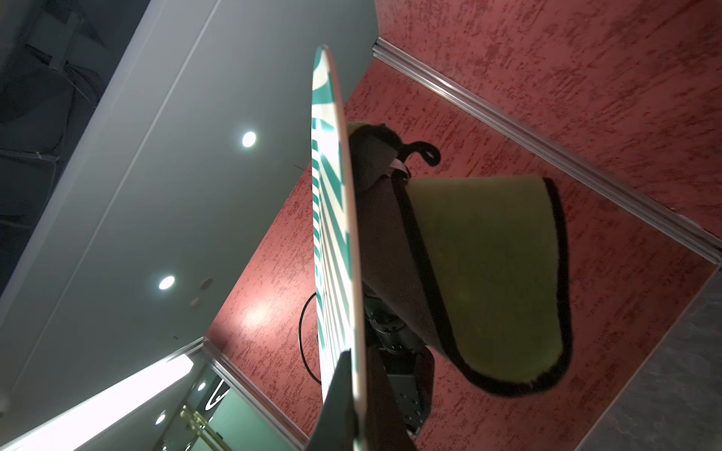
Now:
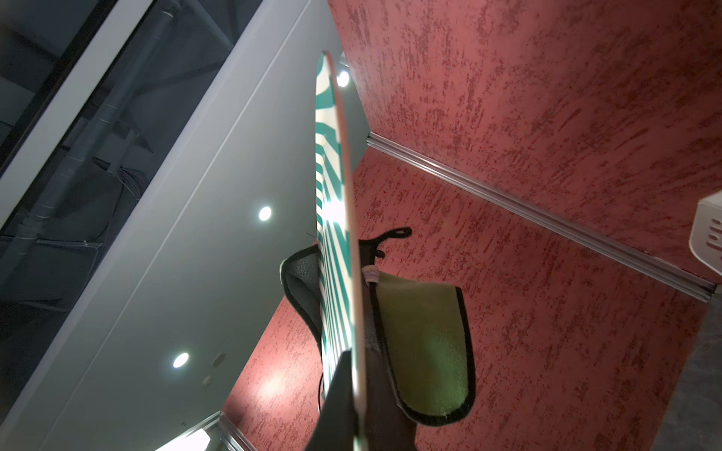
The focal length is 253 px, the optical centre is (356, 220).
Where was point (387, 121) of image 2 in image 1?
[403, 19]
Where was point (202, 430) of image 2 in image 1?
[184, 355]
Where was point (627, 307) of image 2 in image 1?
[633, 264]
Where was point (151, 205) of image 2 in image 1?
[112, 115]
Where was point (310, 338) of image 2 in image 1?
[297, 273]
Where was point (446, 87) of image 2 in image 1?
out of view
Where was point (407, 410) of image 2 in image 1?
moved
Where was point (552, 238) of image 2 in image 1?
[572, 186]
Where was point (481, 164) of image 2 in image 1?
[513, 89]
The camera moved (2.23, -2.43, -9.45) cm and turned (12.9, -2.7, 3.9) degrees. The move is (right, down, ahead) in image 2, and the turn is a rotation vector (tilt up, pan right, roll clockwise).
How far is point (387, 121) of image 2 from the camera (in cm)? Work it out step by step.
In image 1: (403, 19)
Lens distortion: small, but non-square pixels can throw off triangulation
Depth by eye ≈ 76.5 cm
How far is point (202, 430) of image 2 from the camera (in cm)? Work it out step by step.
In image 1: (184, 355)
Lens distortion: small, but non-square pixels can throw off triangulation
Depth by eye ≈ 74.1 cm
